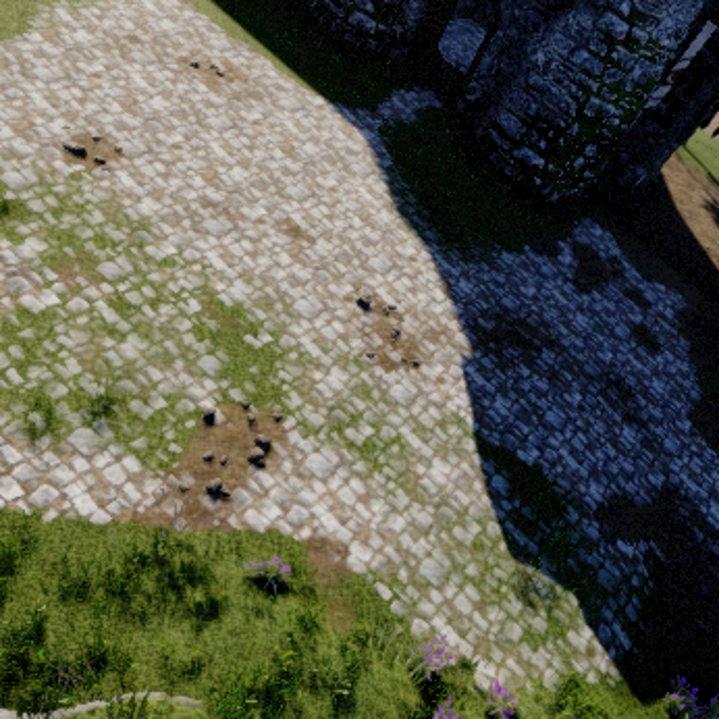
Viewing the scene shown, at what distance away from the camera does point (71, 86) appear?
16347 mm

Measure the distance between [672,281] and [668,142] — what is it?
4.73m

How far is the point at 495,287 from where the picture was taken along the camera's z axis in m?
18.2

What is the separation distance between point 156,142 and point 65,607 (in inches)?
440

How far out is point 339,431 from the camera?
41.5ft

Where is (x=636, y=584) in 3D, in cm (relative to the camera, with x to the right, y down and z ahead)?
(568, 465, 1306)

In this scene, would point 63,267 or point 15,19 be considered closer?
point 63,267

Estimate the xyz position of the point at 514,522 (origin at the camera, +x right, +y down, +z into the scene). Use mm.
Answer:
(3059, 3268, 12766)

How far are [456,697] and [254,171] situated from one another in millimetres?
12770

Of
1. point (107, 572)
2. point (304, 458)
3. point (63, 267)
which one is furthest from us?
point (63, 267)

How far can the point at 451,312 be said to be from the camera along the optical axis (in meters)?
16.4

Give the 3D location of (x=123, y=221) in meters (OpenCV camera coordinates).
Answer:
(-4.83, -2.73, 14.15)

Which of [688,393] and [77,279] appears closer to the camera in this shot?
[77,279]

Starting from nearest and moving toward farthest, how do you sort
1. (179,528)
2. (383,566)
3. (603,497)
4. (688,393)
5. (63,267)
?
(179,528) < (383,566) < (63,267) < (603,497) < (688,393)

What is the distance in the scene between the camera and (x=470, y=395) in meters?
14.6

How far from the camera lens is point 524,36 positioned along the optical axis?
21.8m

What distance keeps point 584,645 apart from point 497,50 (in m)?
18.4

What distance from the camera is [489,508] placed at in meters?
12.8

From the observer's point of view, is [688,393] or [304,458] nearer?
[304,458]

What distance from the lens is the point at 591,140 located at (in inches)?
844

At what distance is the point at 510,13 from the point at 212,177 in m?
11.6

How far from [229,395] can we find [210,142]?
7.67 metres

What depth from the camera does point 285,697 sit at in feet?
28.4
